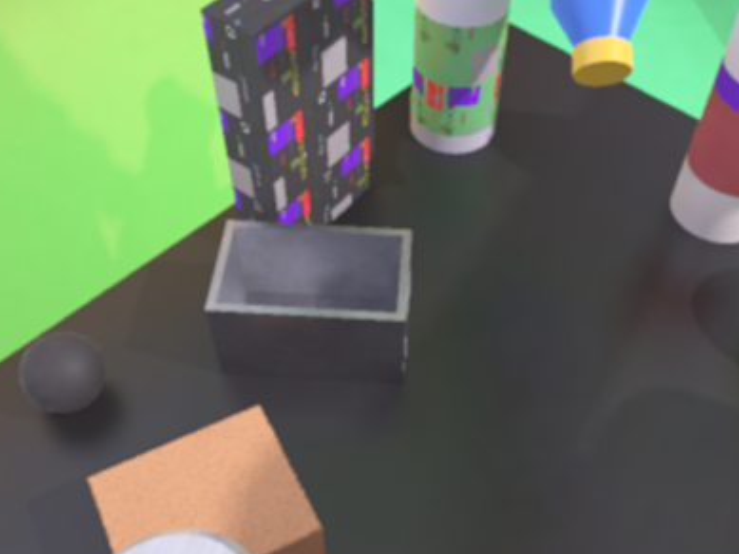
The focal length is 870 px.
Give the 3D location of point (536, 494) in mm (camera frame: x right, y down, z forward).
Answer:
(86, 112, 441)

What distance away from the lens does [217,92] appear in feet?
1.537

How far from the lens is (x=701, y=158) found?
52.4cm

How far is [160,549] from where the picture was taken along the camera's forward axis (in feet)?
0.981

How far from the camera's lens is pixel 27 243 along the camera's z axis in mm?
773

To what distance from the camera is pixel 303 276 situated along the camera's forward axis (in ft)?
1.681

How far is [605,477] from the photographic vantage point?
447mm

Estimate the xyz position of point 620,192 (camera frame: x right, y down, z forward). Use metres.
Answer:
(0.170, -0.057, 0.583)

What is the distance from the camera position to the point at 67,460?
1.503 ft

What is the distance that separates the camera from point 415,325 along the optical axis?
513 millimetres

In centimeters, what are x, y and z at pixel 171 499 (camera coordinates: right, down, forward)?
(-8.9, 10.1, 39.5)

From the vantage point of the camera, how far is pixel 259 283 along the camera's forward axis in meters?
0.521
